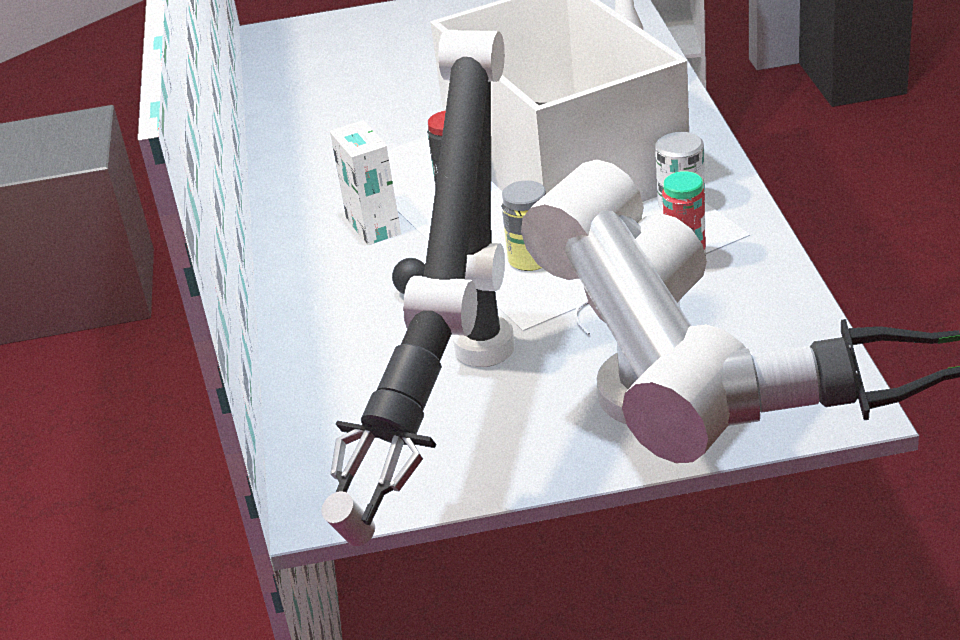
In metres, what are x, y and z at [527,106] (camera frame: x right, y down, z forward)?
(0.070, -0.317, 2.242)

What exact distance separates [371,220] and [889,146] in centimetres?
222.6

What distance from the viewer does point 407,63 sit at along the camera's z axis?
289.0 cm

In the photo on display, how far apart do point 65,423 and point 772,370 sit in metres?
2.294

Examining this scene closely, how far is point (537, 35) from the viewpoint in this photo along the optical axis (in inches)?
102.30

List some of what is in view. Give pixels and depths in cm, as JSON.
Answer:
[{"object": "cylinder", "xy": [347, 518], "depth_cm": 162.5}]

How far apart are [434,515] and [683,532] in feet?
4.165

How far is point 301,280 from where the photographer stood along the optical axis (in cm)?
232.5

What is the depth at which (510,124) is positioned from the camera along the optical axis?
2331mm

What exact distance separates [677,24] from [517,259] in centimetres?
189.1

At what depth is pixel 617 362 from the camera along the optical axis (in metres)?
2.020

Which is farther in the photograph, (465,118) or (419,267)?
(419,267)

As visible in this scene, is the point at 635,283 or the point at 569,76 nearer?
the point at 635,283

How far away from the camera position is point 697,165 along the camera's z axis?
7.572 feet

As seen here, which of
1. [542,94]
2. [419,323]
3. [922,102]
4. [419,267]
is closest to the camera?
[419,323]

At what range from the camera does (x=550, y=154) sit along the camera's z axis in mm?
2270

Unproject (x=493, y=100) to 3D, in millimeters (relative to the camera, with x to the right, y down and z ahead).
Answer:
(21, -343, 2362)

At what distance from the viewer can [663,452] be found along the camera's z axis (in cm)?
168.3
